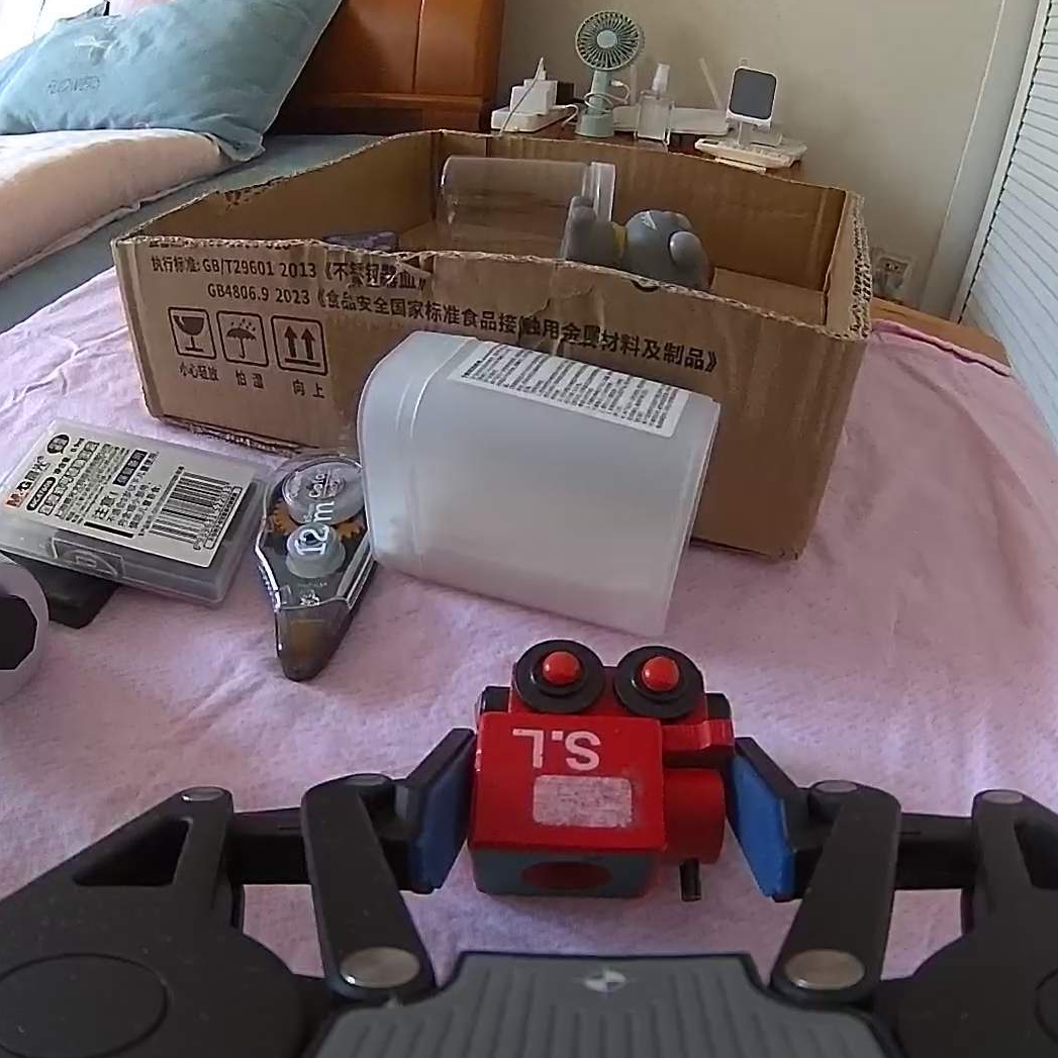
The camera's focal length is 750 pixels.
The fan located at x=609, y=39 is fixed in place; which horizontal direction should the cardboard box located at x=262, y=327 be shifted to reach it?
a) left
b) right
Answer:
b
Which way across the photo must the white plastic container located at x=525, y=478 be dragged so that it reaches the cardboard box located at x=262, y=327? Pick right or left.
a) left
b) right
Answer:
a
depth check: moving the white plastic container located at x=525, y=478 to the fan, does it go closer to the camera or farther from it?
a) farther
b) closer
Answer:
a
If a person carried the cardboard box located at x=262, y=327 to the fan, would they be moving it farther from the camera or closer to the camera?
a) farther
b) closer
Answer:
a
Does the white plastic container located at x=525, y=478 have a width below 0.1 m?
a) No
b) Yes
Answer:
b
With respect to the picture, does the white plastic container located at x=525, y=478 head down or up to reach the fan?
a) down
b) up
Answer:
b
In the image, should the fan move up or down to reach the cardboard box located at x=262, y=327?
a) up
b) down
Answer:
b
